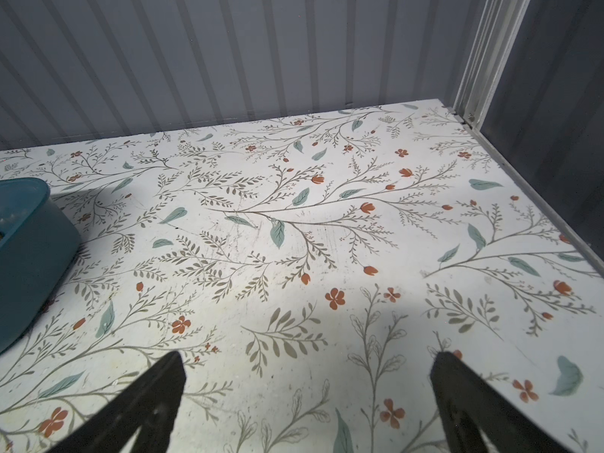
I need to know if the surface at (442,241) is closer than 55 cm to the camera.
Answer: Yes
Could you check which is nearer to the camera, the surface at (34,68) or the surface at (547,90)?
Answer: The surface at (547,90)
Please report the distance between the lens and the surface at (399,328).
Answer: Around 19.0 cm
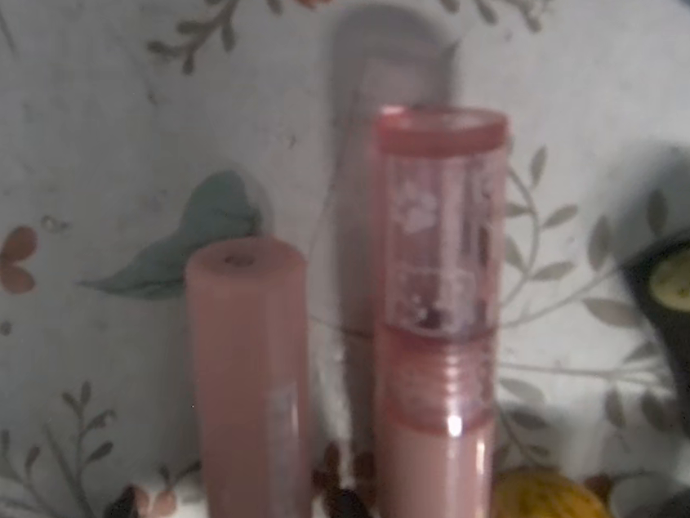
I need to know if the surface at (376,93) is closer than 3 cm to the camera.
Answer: No
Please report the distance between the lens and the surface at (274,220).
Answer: Around 8.2 cm
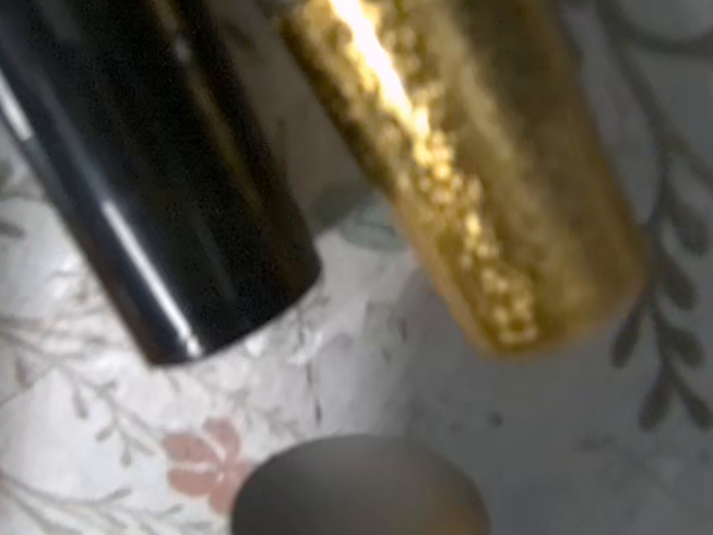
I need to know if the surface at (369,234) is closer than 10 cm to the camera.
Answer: Yes
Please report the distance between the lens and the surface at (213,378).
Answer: Around 8.7 cm
